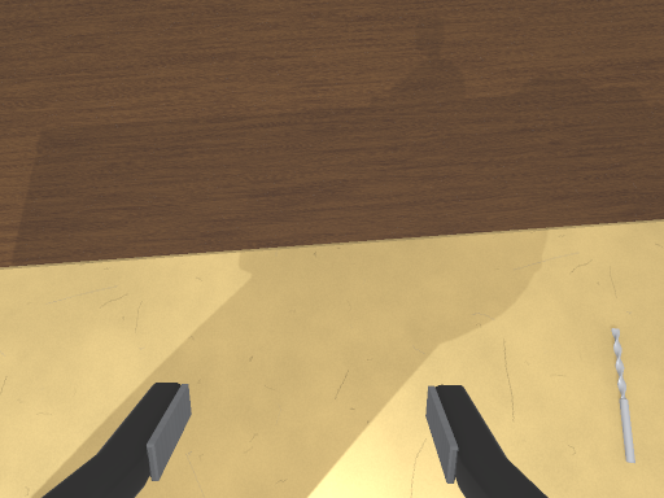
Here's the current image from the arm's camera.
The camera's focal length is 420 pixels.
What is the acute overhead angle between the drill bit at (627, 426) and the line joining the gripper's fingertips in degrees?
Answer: 83
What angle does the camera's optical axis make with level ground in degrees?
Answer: 69
